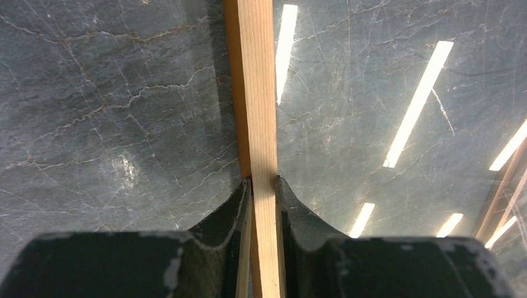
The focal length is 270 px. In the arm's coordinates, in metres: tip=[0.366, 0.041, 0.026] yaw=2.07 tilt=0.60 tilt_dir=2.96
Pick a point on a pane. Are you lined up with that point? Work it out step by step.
Pane: pixel (119, 147)
Where the gripper would land, going straight down: (252, 169)
Error right in the picture ≈ -0.068 m
Error up in the picture ≈ 0.027 m
Picture right, in the arm's axes = (cos(yaw), sin(yaw)) = (cos(2.07), sin(2.07)) = (-0.479, 0.878)
Picture up, in the arm's axes = (-sin(yaw), cos(yaw)) = (-0.878, -0.479)
Move = error right * picture right + error up * picture up = -0.068 * (-0.479, 0.878) + 0.027 * (-0.878, -0.479) = (0.009, -0.073) m
Target = tip + move = (0.366, 0.041) + (0.009, -0.073) = (0.375, -0.032) m
Distance to move = sqrt(0.009^2 + (-0.073)^2) = 0.074 m
Lined up (within 0.02 m)? 0.074 >= 0.02, so no
